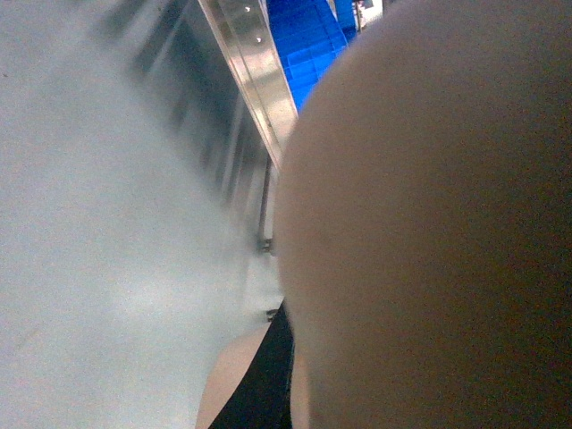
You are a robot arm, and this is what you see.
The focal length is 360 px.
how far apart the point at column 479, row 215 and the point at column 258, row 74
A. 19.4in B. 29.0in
B. 29.0in
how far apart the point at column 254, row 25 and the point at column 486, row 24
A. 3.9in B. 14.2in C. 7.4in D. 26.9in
D. 26.9in
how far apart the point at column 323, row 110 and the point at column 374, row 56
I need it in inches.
0.5in
